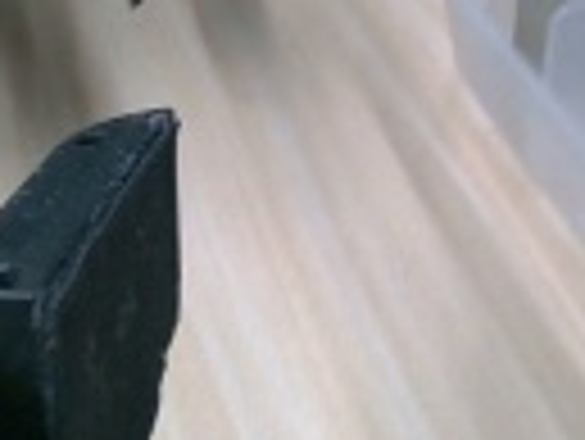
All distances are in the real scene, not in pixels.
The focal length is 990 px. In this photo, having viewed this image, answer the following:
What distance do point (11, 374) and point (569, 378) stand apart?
0.594ft

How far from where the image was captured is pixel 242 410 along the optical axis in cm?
23.9

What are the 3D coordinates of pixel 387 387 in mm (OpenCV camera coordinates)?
(23, 39, 236)

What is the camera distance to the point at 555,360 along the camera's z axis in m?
0.233

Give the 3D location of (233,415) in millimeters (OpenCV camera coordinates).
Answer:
(-13, 45, 238)

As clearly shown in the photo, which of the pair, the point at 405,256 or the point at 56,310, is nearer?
the point at 56,310

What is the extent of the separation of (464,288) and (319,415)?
0.157 feet

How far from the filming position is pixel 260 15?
0.319m

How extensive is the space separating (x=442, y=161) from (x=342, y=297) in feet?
0.164

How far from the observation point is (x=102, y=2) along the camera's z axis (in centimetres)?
33.4

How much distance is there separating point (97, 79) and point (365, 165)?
0.094 metres

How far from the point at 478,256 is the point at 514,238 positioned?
0.44 inches

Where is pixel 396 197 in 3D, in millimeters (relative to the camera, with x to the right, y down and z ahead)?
(29, -6, 268)

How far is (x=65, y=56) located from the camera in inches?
12.63

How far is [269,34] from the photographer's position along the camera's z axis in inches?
12.35

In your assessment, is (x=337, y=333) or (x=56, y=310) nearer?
(x=56, y=310)

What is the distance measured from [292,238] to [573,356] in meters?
0.079

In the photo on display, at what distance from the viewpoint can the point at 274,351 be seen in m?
0.247

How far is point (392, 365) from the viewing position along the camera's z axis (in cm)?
23.9

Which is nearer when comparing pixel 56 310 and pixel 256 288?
pixel 56 310

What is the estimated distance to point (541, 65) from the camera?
0.788 ft
